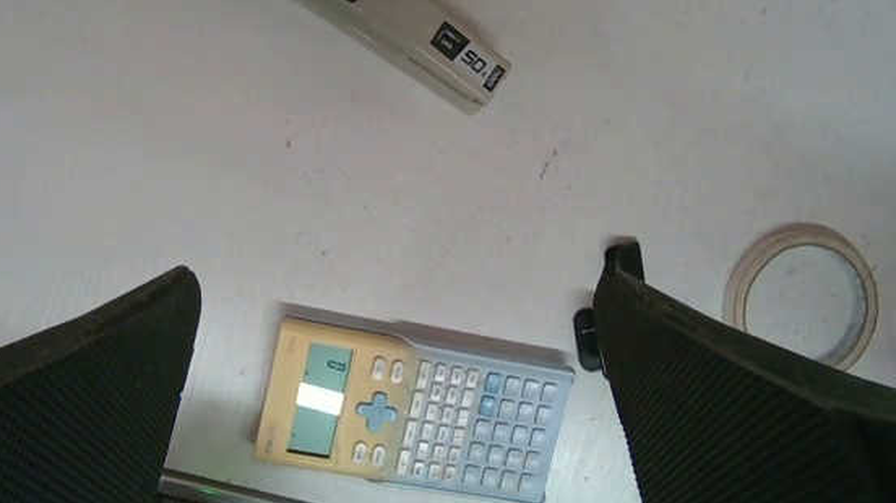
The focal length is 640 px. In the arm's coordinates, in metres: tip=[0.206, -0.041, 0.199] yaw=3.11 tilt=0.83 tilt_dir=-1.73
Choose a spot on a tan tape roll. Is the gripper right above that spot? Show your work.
Tan tape roll: pixel (789, 237)
Spot straight below the gripper: (347, 217)
Offset right in the picture ~ 0.258 m
Offset up in the picture ~ -0.014 m
Picture right, in the arm's axes = (cos(yaw), sin(yaw)) = (cos(3.11), sin(3.11)) = (-1.000, 0.032)
Picture up, in the arm's axes = (-sin(yaw), cos(yaw)) = (-0.032, -1.000)
Move = offset right * picture right + offset up * picture up = 0.258 * (-1.000, 0.032) + (-0.014) * (-0.032, -1.000) = (-0.258, 0.022) m
Target = tip + move = (0.206, -0.041) + (-0.258, 0.022) = (-0.052, -0.019) m
Distance to move = sqrt((-0.258)**2 + 0.022**2) = 0.259 m
Lined up (within 0.02 m)? 0.259 >= 0.02, so no
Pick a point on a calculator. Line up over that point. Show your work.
Calculator: pixel (419, 408)
Spot straight below the gripper: (347, 217)
Offset right in the picture ~ 0.037 m
Offset up in the picture ~ -0.100 m
Picture right, in the arm's axes = (cos(yaw), sin(yaw)) = (cos(3.11), sin(3.11)) = (-1.000, 0.032)
Picture up, in the arm's axes = (-sin(yaw), cos(yaw)) = (-0.032, -1.000)
Move = offset right * picture right + offset up * picture up = 0.037 * (-1.000, 0.032) + (-0.100) * (-0.032, -1.000) = (-0.034, 0.101) m
Target = tip + move = (0.206, -0.041) + (-0.034, 0.101) = (0.172, 0.060) m
Distance to move = sqrt((-0.034)**2 + 0.101**2) = 0.107 m
Lined up already (within 0.02 m)? 0.107 >= 0.02, so no
